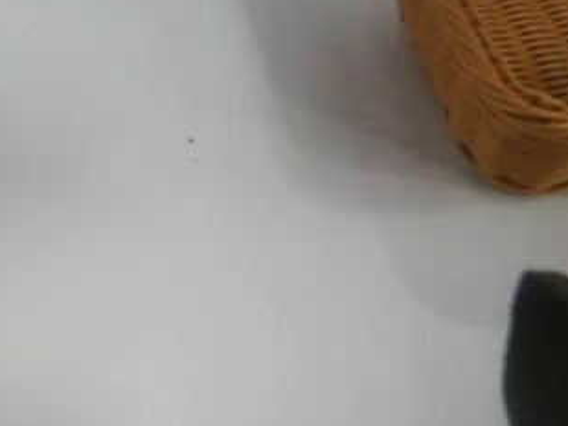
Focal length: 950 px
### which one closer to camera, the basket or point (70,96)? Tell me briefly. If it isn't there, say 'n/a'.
It's the basket.

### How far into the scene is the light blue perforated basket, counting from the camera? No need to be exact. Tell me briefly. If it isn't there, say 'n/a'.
n/a

